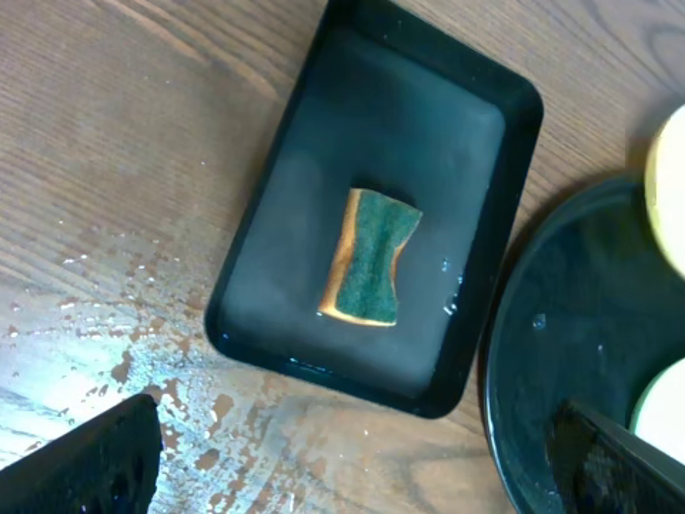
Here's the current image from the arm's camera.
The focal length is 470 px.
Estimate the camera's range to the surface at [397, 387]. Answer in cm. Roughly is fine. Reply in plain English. Along the camera's viewing axis, the surface at [397, 387] is 35cm out.
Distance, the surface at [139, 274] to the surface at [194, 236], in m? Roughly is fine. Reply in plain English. The estimated distance from the surface at [194, 236] to the surface at [139, 274] is 0.04m.
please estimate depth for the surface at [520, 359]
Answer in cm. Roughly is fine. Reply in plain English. The surface at [520, 359] sits 38cm from the camera.
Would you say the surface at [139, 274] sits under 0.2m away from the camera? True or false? False
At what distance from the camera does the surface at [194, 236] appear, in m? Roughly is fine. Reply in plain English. The distance between the lens and the surface at [194, 236] is 0.32m.
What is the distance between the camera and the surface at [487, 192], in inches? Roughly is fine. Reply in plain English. Seen from the camera, the surface at [487, 192] lies at a depth of 15in.
